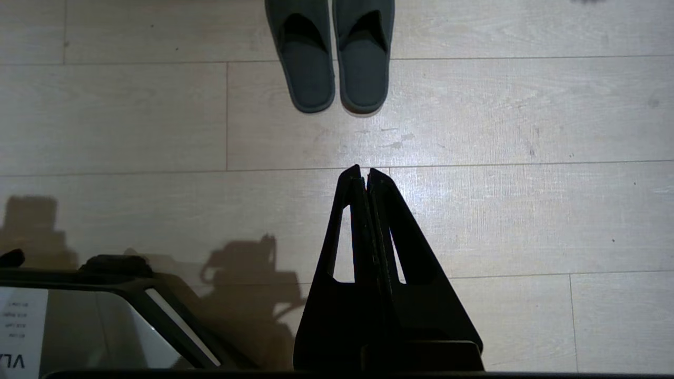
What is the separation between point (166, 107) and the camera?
0.594 metres

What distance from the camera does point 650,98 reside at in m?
0.619

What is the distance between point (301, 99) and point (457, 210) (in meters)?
0.337

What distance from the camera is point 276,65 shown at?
1.985 ft

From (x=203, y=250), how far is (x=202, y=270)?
0.035 meters

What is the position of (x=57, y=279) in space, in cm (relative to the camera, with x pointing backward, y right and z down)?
(-34.4, -28.8, 9.4)

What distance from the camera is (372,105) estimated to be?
58.9 centimetres

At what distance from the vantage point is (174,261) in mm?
574

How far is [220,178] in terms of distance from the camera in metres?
0.588

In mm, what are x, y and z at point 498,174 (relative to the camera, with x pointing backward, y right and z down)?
(-603, 287, -25)

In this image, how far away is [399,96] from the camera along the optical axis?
607mm

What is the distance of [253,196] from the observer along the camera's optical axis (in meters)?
0.588

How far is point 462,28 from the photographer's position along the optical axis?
61.8cm

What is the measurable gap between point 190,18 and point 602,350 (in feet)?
3.076

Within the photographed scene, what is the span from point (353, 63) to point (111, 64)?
1.402 feet

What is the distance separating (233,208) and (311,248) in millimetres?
153

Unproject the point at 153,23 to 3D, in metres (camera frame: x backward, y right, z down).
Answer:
(-0.602, -0.330, -0.294)

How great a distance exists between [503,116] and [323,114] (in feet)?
1.063
